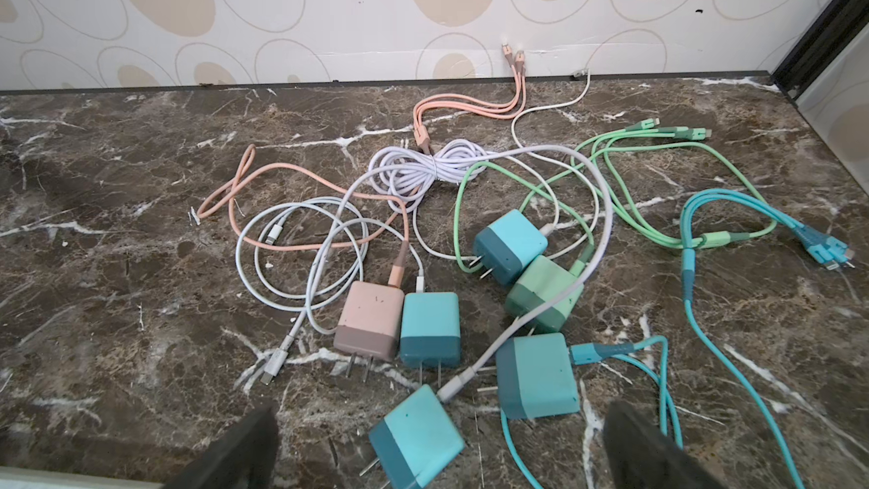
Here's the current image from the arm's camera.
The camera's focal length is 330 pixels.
Moving straight along its axis, the tool tip reaches the level of the teal charger at <429, 346> after 4 in.
The teal plug at <535, 371> is positioned to the gripper's right.
